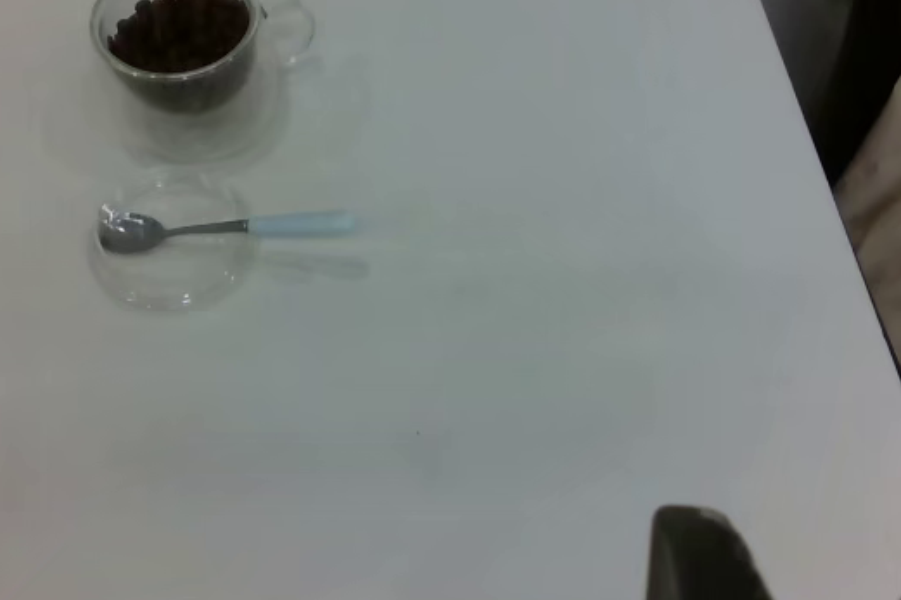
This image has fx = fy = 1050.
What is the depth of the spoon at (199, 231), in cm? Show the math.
Physical span ~ 13.3 cm
Edges: (99, 231), (350, 233)
Span in pixels = sqrt((350 - 99)**2 + (233 - 231)**2) = 251 px
Distance = focal length * physical span / span in pixels = 1050 * 13.3 / 251 = 55.6 cm
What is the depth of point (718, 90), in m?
0.616
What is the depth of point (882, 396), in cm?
51.3
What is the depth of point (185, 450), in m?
0.503
